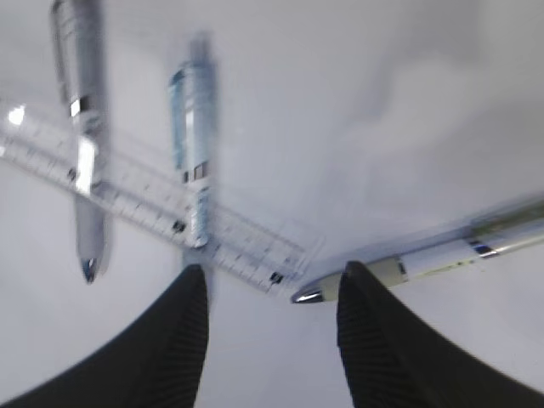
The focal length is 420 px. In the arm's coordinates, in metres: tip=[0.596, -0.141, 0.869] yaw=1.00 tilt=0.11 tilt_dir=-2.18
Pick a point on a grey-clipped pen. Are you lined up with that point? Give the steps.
Grey-clipped pen: at (76, 27)
Going straight down, the gripper lands at: (283, 177)
Gap right in the picture ≈ -0.082 m
Gap up in the picture ≈ 0.063 m
Picture right, in the arm's axes = (cos(yaw), sin(yaw)) = (cos(1.00), sin(1.00)) = (0.540, 0.841)
Picture up, in the arm's axes = (-sin(yaw), cos(yaw)) = (-0.841, 0.540)
Move = gap right × picture right + gap up × picture up = -0.082 × (0.540, 0.841) + 0.063 × (-0.841, 0.540) = (-0.097, -0.035) m
New position = tip + move = (0.596, -0.141) + (-0.097, -0.035) = (0.499, -0.176) m
Length of the move = √((-0.097)² + (-0.035)²) = 0.103 m
Lined up (within 0.02 m)? 0.103 ≥ 0.02, so no
